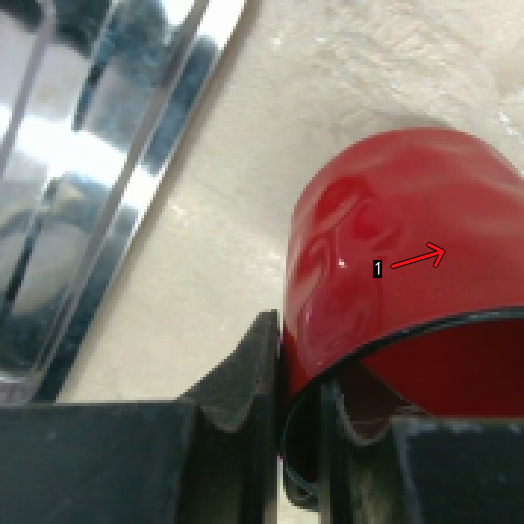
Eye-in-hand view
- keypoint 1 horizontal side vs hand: Right
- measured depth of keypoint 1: 0.106 m
